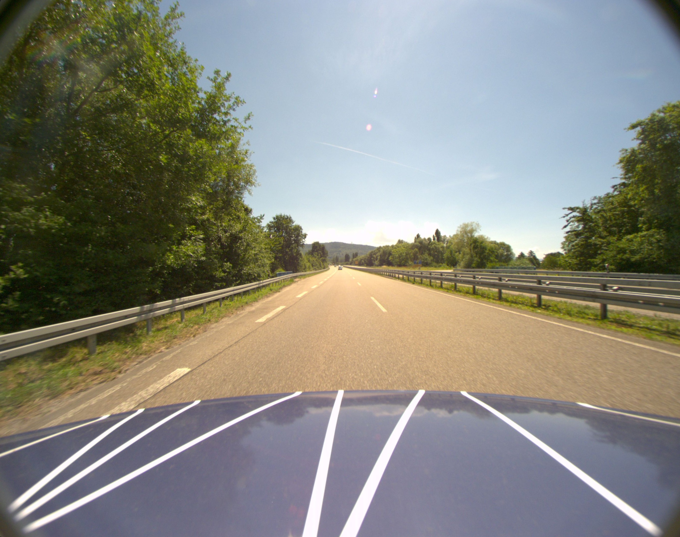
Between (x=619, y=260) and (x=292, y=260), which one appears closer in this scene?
(x=619, y=260)

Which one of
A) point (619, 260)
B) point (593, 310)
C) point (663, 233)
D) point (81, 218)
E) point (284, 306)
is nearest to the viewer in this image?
point (81, 218)

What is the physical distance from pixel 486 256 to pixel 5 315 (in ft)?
173

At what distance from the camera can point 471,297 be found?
1131cm

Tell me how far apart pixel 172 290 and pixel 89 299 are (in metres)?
3.23

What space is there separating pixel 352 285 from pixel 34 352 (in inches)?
720

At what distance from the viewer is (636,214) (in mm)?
21054

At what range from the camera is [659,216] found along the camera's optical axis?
16.4 m

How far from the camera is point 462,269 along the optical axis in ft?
147

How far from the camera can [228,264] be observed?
1347 centimetres

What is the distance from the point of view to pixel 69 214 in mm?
5503

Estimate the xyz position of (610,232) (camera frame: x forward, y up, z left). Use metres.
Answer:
(23.52, 3.83, -26.50)

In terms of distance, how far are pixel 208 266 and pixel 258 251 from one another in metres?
5.14

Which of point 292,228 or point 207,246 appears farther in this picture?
point 292,228

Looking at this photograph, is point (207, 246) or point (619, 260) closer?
point (207, 246)

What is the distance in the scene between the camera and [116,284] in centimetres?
650

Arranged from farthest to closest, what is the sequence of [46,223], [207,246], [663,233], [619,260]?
[619,260], [663,233], [207,246], [46,223]

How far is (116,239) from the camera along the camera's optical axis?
19.1 ft

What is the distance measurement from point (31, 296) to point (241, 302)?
20.8 feet

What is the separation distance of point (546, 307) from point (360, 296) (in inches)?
306

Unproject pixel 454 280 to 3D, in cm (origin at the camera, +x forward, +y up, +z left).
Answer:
(1354, -53, -642)

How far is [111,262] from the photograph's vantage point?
567 centimetres

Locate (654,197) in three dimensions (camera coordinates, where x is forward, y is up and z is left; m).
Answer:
(16.47, 5.10, -21.63)
